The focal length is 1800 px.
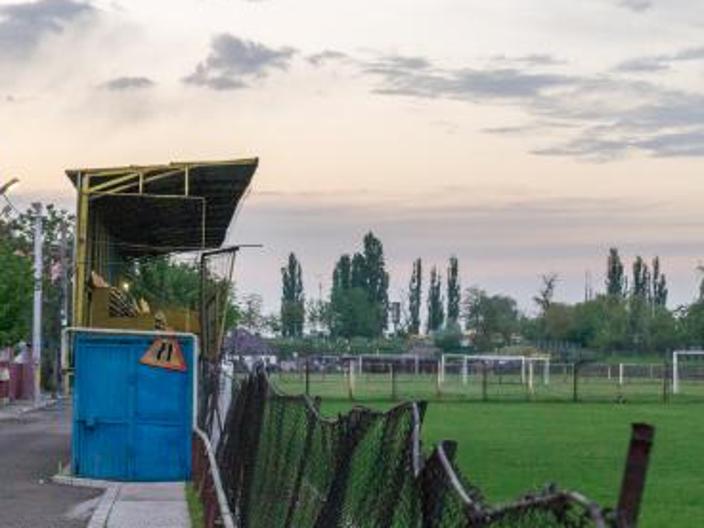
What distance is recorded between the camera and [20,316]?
7495cm

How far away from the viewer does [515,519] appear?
5638 mm

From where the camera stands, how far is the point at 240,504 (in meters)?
17.1

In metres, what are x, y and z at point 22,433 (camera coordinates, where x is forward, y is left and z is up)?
(41.28, 7.63, -3.92)

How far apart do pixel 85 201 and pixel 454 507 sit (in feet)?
72.5

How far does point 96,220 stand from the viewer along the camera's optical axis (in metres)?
30.3

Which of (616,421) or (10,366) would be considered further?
(10,366)

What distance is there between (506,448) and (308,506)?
21566mm

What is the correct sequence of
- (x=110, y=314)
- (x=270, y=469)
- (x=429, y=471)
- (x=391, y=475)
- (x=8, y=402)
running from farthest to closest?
(x=8, y=402)
(x=110, y=314)
(x=270, y=469)
(x=391, y=475)
(x=429, y=471)

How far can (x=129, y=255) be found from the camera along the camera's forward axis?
117ft

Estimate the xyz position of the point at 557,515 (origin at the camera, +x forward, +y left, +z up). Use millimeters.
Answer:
(4897, -558, -683)

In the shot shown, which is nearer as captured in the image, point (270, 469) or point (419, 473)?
point (419, 473)

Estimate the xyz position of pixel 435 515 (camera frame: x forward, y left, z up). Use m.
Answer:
(6.98, -0.32, -0.98)

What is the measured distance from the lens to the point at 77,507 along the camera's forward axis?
68.2ft

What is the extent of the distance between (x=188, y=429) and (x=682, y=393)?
52.0m

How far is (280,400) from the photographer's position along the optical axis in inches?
638

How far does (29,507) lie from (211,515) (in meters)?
5.92

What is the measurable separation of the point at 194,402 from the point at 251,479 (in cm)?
877

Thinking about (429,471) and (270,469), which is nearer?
(429,471)

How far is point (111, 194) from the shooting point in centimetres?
2830

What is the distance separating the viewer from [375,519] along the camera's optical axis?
9.26 metres

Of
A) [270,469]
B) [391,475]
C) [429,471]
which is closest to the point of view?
[429,471]

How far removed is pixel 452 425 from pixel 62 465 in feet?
57.3
